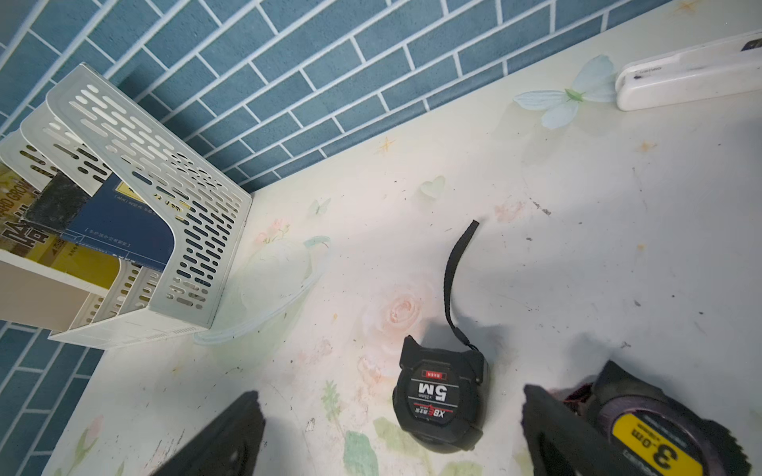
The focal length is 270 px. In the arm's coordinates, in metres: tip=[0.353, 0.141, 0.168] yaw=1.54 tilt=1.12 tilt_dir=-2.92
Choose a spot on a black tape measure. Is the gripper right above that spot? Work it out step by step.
Black tape measure: at (441, 405)
Going straight down, the gripper lands at: (465, 421)
Gap right in the image ≈ -0.015 m
Gap up in the image ≈ 0.010 m
Image right, in the arm's axes = (cos(yaw), sin(yaw)) = (cos(1.54), sin(1.54)) = (0.031, 1.000)
Image up, in the arm's axes = (-sin(yaw), cos(yaw)) = (-1.000, 0.031)
Move = gap right * image right + gap up * image up = -0.015 * (0.031, 1.000) + 0.010 * (-1.000, 0.031) = (-0.010, -0.015) m
New position = tip + move = (0.353, 0.141) + (-0.010, -0.015) = (0.343, 0.126) m
Distance to move = sqrt((-0.010)^2 + (-0.015)^2) = 0.018 m
Lined up (within 0.02 m)? 0.018 < 0.02, so yes
